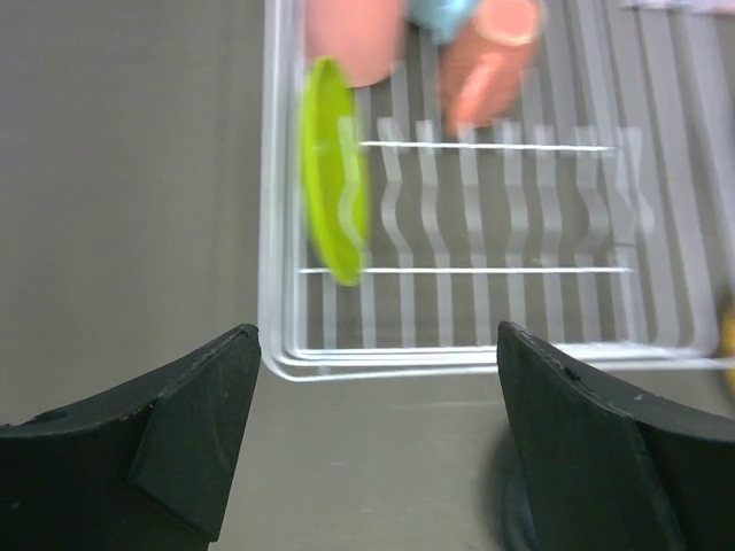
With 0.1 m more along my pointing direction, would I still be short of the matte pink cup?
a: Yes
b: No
a: Yes
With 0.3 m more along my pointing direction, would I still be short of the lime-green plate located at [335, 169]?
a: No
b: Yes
a: No
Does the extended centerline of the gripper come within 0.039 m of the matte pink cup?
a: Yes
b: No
a: Yes
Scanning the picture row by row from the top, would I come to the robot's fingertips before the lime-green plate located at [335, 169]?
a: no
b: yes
a: no
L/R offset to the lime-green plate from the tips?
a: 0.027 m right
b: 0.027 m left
b: 0.027 m left
